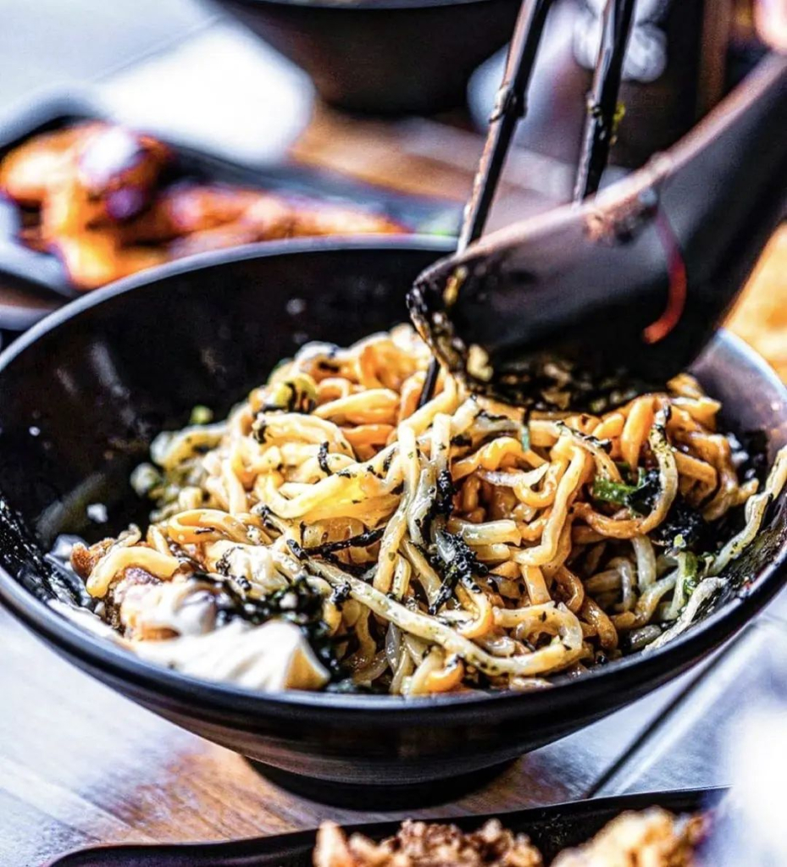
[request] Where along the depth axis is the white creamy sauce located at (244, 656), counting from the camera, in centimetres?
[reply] 37 centimetres
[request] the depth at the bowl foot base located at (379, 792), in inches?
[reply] 17 inches
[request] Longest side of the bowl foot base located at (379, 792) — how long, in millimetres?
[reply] 62 millimetres
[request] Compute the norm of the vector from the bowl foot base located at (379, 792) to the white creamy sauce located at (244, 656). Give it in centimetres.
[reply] 7 centimetres
